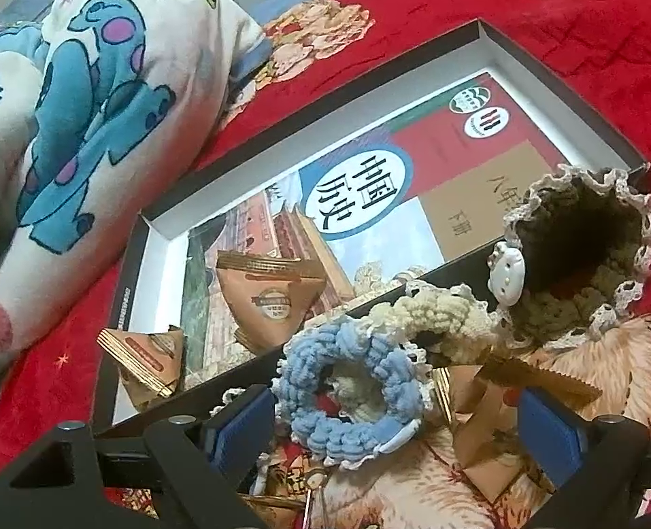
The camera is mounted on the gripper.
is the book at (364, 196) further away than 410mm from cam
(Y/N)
N
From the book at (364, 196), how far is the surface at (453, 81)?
124mm
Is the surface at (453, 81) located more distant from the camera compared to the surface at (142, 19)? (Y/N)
N
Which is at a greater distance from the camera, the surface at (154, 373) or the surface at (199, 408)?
the surface at (154, 373)
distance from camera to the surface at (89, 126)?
464mm
